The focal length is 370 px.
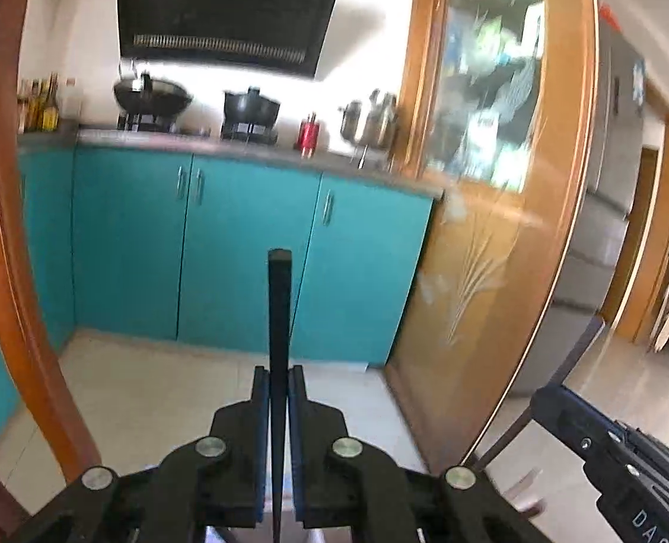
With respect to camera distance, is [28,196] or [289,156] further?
[289,156]

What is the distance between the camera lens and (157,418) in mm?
927

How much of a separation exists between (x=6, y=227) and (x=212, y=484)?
21.1 cm

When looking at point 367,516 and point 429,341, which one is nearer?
point 367,516

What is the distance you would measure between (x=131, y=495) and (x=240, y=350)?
130.5cm

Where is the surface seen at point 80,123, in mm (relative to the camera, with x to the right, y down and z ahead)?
(-1124, -705, 1266)

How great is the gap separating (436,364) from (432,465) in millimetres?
334

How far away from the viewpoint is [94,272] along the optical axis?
1063 millimetres

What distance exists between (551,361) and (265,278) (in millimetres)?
1347

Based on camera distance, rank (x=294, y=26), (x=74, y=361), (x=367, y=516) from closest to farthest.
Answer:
(x=367, y=516), (x=74, y=361), (x=294, y=26)

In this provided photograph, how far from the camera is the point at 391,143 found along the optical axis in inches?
61.35

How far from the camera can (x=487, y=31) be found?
100.6 cm

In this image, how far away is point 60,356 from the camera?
0.99 meters

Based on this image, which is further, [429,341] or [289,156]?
[429,341]

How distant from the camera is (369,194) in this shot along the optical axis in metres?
1.20

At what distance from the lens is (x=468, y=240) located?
1101 millimetres

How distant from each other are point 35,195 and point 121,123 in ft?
1.62

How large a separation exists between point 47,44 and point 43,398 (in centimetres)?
186.8

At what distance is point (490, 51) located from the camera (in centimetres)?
100.3

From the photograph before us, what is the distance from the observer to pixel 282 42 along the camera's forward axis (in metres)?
1.31

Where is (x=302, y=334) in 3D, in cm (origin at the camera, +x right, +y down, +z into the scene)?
(-11.7, 23.0, 132.8)

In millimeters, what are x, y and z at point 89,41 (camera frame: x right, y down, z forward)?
(-1072, -1104, 1151)

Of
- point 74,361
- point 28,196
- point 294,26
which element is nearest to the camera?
point 28,196
